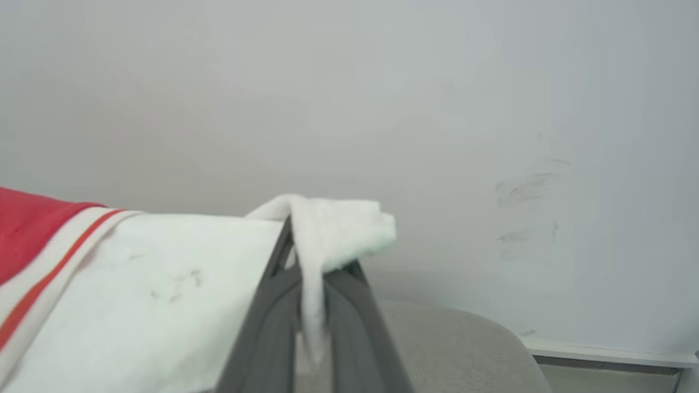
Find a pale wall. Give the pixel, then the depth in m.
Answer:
(310,46), 0.419 m

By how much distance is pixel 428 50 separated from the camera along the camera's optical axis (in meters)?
0.426

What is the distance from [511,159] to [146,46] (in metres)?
0.486

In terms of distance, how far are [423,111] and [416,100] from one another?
0.018 m

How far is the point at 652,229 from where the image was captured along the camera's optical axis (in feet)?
1.934

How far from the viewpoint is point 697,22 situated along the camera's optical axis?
1.334ft

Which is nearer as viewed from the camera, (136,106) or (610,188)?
(136,106)

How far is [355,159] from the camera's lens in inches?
20.23

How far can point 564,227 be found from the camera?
59.0 centimetres

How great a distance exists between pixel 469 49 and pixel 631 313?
62.6 cm

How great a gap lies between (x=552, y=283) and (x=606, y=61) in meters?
0.392

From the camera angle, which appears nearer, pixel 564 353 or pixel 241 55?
pixel 241 55

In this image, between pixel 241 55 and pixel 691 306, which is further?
pixel 691 306

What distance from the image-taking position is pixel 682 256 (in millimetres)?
625

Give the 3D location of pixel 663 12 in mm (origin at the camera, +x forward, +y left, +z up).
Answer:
(402, -327, 192)

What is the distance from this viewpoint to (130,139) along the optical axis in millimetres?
487

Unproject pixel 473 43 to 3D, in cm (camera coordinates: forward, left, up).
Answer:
(42.2, -13.6, 17.0)

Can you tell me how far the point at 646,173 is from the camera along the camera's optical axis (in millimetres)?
526
